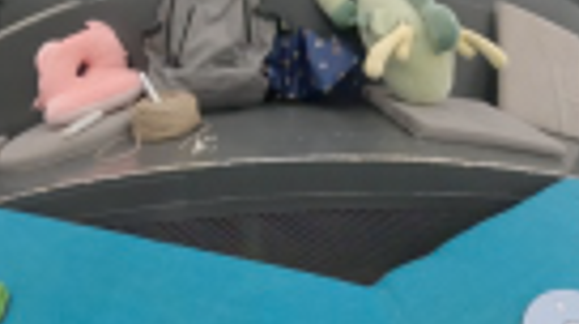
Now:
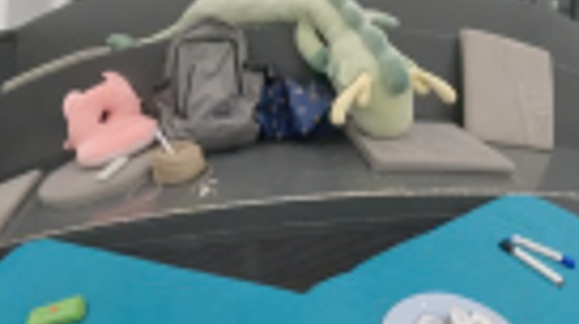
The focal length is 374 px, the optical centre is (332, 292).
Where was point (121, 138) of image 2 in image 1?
[98, 90]
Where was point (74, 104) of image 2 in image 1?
[49, 54]
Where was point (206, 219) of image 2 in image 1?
[200, 180]
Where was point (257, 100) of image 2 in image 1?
[268, 51]
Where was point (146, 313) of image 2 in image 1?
[98, 314]
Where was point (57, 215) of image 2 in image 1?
[12, 180]
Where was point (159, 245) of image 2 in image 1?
[134, 216]
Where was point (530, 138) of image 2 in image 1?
[563, 125]
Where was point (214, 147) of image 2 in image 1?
[212, 103]
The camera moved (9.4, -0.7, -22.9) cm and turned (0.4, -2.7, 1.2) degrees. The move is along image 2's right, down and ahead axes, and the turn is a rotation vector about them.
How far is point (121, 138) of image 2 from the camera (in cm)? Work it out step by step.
Same point in image 1: (98, 90)
Lens distortion: too large to triangulate
Estimated depth ≈ 92.1 cm
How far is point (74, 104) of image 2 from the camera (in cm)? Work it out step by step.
Same point in image 1: (49, 54)
Lens distortion: too large to triangulate
Estimated depth ≈ 84.5 cm
